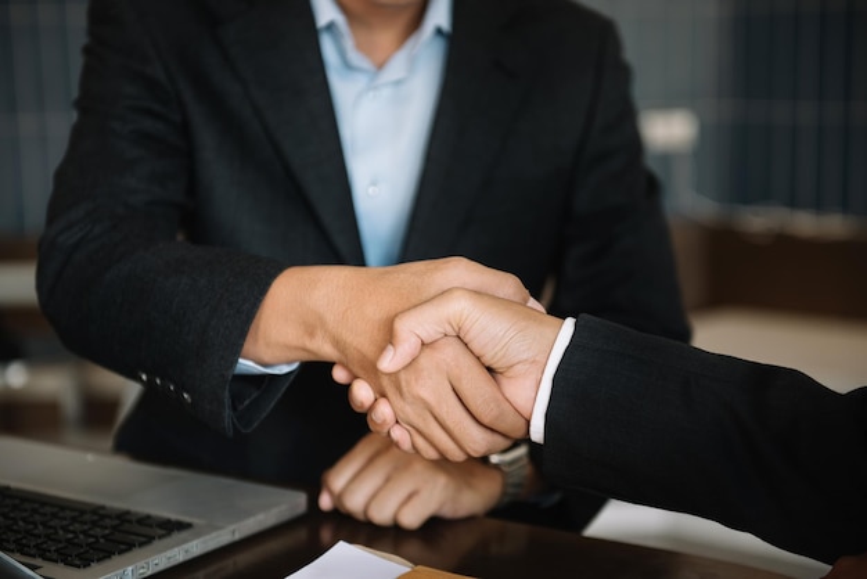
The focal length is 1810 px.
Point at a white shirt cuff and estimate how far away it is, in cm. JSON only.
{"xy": [549, 380], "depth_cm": 141.6}
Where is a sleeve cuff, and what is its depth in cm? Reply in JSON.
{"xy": [263, 369], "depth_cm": 153.9}
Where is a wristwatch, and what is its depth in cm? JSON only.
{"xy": [513, 470], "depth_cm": 165.1}
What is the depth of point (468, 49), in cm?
181.9
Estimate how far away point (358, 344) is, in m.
1.49
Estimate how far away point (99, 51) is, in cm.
178.3
